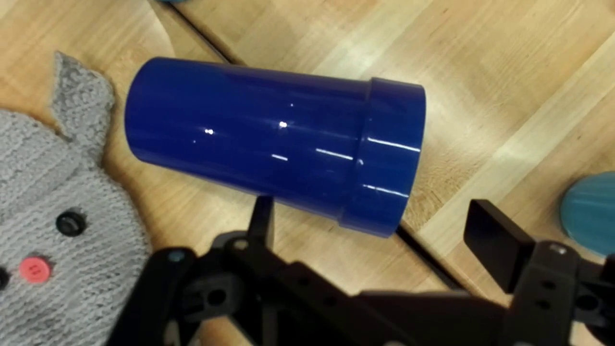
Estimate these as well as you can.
Query: From this vantage point, how far off is the dark blue cup at (269, 139), in millimeters? Number only.
Result: 171
Query: The point at (522, 126) and the point at (376, 101): which of them is farther from the lens?
Result: point at (522, 126)
Query: Checking: how far is the dark blue cup at (269, 139) from the point at (404, 192), in millimeters? Number only.
Result: 68
Query: Estimate the camera's range to the point at (79, 172). Use millimeters. Number only.
Result: 230
Query: The point at (379, 300) is how far from the camera, in millimeters? Number only.
Result: 92
Query: Check whether the point at (395, 161) lies at a greater depth than the point at (533, 22). Reply YES or NO.
Result: NO
Query: What's the length of the vector from the point at (376, 101) to the point at (395, 161), in millimeters? Number only.
Result: 30
Query: the depth at the point at (404, 192), in millimeters? Number only.
Result: 158
